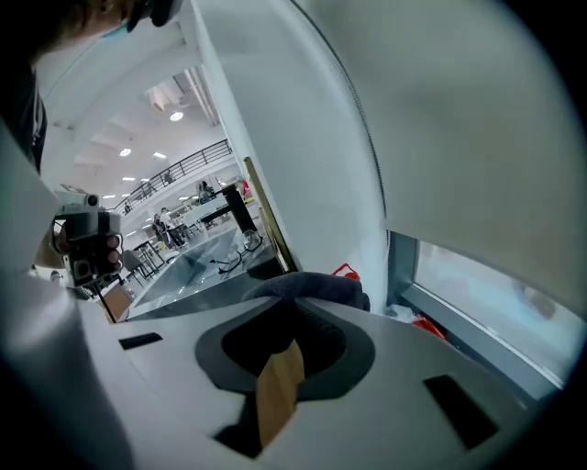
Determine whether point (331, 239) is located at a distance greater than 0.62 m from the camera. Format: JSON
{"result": false}
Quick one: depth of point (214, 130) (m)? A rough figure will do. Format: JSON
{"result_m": 5.55}
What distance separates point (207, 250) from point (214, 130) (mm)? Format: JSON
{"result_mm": 7922}
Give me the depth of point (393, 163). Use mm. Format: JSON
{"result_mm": 197}
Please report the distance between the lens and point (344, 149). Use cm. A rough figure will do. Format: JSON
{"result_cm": 23}
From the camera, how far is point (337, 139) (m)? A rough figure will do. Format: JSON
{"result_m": 0.22}
